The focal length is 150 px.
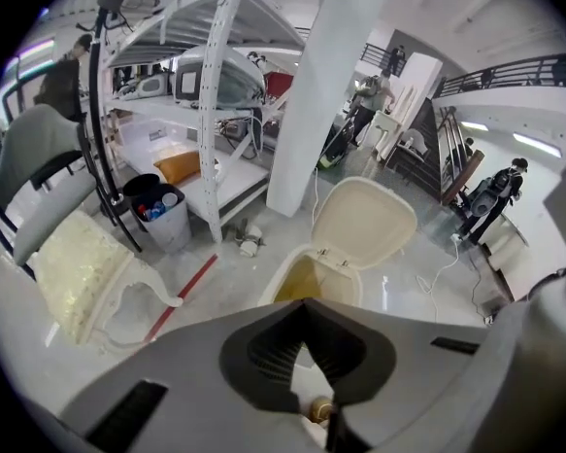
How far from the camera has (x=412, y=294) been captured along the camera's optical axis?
795mm

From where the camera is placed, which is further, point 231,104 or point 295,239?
point 295,239

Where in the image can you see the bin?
[309, 273]

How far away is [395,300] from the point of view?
0.75 meters

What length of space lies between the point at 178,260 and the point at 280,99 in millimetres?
905

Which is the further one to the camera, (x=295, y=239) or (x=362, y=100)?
(x=362, y=100)

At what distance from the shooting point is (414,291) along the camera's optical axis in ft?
2.67

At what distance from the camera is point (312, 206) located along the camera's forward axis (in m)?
1.04

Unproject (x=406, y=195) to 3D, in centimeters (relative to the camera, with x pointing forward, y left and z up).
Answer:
(141.1, -148.3, 38.0)

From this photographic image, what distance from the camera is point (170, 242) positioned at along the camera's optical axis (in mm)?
584

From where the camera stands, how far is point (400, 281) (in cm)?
85.5

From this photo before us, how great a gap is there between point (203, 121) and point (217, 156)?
733 millimetres

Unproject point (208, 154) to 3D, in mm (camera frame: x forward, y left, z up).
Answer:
(412, 236, 225)

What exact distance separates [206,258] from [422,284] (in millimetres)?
1561

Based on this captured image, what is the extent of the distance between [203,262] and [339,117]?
50.83 inches

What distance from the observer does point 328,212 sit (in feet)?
1.02

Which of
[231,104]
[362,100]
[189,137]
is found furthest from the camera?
[362,100]

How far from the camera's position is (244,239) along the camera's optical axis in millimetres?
744
